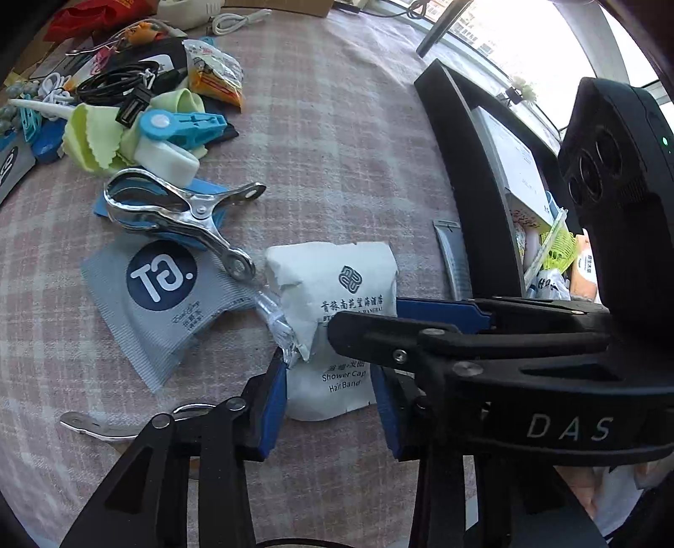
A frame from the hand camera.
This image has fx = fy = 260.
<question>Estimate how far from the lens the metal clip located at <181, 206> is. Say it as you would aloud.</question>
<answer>nine centimetres</answer>
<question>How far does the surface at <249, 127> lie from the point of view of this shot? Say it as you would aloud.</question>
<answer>thirteen centimetres</answer>
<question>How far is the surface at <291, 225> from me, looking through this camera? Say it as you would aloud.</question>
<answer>thirteen centimetres</answer>
